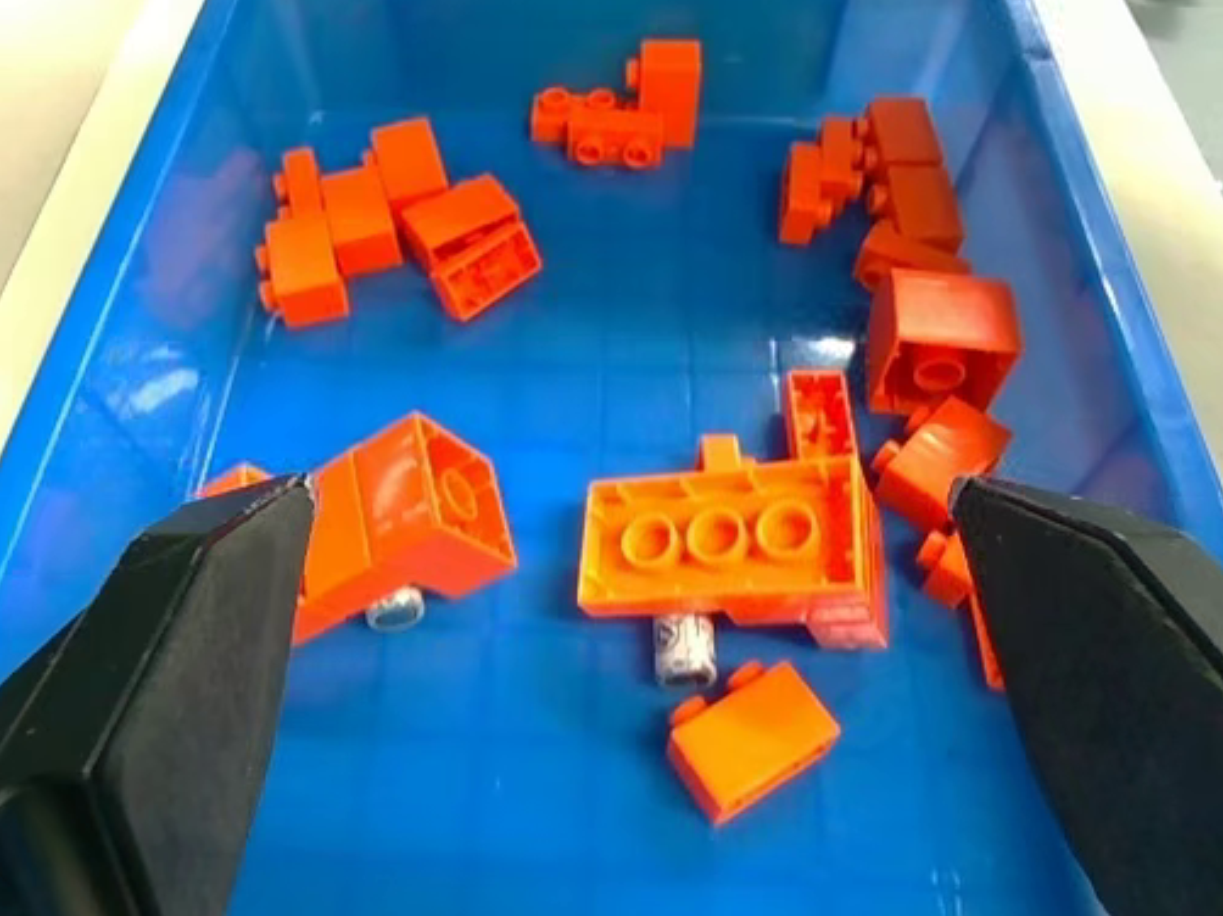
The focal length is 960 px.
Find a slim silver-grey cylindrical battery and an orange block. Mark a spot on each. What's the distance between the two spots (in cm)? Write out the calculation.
Slim silver-grey cylindrical battery: pixel (685, 634), depth ≈ 20.3 cm
Orange block: pixel (739, 749), depth ≈ 18.9 cm
Offset in the image plane ≈ 2.2 cm
Depth offset = 20.3 - 18.9 = 1.4 cm
Total distance = √(offset in the image plane² + depth offset²) = √(2.2² + 1.4²) = 2.6 cm
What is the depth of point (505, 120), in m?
0.31
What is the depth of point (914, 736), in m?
0.20
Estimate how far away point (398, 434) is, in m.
0.20
